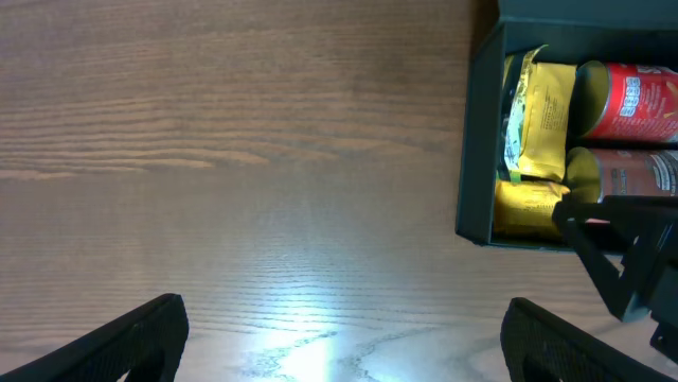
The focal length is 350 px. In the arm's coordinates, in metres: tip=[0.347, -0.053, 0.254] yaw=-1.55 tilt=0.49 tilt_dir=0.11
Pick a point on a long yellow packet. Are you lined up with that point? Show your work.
Long yellow packet: pixel (552, 75)
Spot straight below the gripper: (351, 231)
Gap right in the image ≈ 0.185 m
Gap up in the image ≈ 0.149 m
Image right, in the arm's axes = (cos(yaw), sin(yaw)) = (cos(-1.55), sin(-1.55)) = (0.021, -1.000)
Image up, in the arm's axes = (-sin(yaw), cos(yaw)) = (1.000, 0.021)
Move = gap right * image right + gap up * image up = 0.185 * (0.021, -1.000) + 0.149 * (1.000, 0.021) = (0.153, -0.182) m
Target = tip + move = (0.347, -0.053) + (0.153, -0.182) = (0.500, -0.235) m
Length of the move = sqrt(0.153^2 + (-0.182)^2) = 0.238 m
Lined up (within 0.02 m)? 0.238 >= 0.02, so no
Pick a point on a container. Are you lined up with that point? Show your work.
Container: pixel (625, 96)
Spot straight below the gripper: (351, 231)
Gap right in the image ≈ 0.223 m
Gap up in the image ≈ 0.119 m
Image right, in the arm's axes = (cos(yaw), sin(yaw)) = (cos(-1.55), sin(-1.55)) = (0.021, -1.000)
Image up, in the arm's axes = (-sin(yaw), cos(yaw)) = (1.000, 0.021)
Move = gap right * image right + gap up * image up = 0.223 * (0.021, -1.000) + 0.119 * (1.000, 0.021) = (0.124, -0.221) m
Target = tip + move = (0.347, -0.053) + (0.124, -0.221) = (0.471, -0.274) m
Length of the move = sqrt(0.124^2 + (-0.221)^2) = 0.253 m
Lined up (within 0.02 m)? 0.253 >= 0.02, so no
